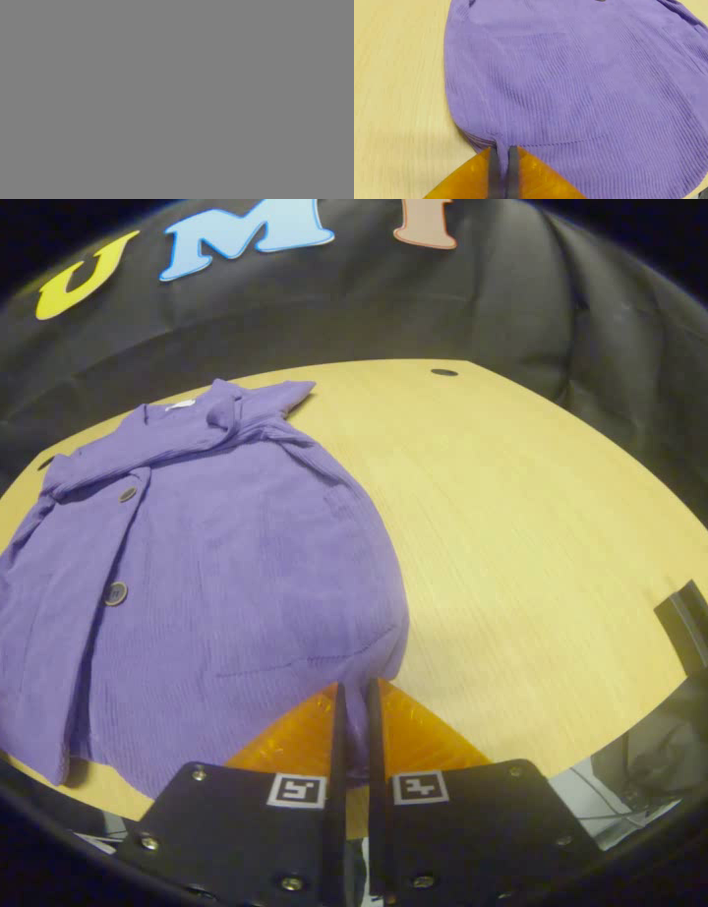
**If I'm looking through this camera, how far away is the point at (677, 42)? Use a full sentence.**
The estimated depth of the point at (677, 42) from the camera is 10.2 in.

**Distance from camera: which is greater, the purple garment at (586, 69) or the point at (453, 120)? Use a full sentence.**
As for the purple garment at (586, 69) and the point at (453, 120), the farther away is the purple garment at (586, 69).

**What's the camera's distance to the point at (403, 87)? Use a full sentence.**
In this image, the depth of the point at (403, 87) is roughly 7.2 in.

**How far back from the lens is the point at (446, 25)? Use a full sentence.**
Along the camera's viewing axis, the point at (446, 25) is 9.0 in out.

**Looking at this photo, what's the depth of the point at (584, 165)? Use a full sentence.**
The range from the camera to the point at (584, 165) is 6.2 in.

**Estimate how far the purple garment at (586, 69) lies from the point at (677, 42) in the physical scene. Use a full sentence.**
A straight line from the point at (677, 42) to the purple garment at (586, 69) would be 6.9 in long.

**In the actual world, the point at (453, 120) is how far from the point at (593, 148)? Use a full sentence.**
Measured point to point, the point at (453, 120) and the point at (593, 148) are 4.4 in apart.

